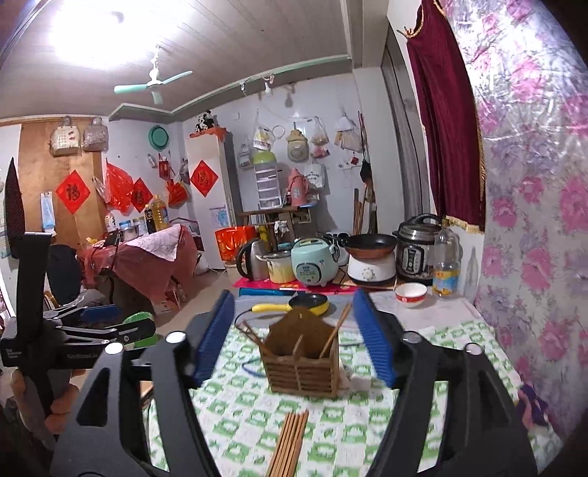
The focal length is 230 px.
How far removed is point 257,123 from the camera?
2476 mm

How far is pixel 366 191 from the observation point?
7.526ft

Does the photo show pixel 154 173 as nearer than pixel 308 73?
No

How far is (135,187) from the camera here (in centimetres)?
223.8

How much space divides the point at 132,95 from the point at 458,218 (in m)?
2.858

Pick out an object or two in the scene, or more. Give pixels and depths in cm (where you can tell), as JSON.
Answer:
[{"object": "chopsticks", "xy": [289, 444]}, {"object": "holder", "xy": [300, 363], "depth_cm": 36.7}]

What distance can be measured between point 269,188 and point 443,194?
1.702 m

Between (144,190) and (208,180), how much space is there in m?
0.903

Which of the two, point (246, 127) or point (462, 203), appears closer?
point (462, 203)

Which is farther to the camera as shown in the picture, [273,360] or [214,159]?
[214,159]

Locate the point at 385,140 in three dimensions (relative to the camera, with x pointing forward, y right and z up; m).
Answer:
(1.990, 0.907, 0.943)

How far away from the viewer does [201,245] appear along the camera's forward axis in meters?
2.817

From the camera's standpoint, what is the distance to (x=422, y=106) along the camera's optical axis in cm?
86.3

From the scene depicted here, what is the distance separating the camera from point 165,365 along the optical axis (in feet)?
0.213

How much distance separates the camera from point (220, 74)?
69.55 inches

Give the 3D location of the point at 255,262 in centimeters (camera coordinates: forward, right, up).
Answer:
(119.0, -20.7, -14.4)

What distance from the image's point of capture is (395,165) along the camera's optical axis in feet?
6.668

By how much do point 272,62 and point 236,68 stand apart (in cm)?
35.0
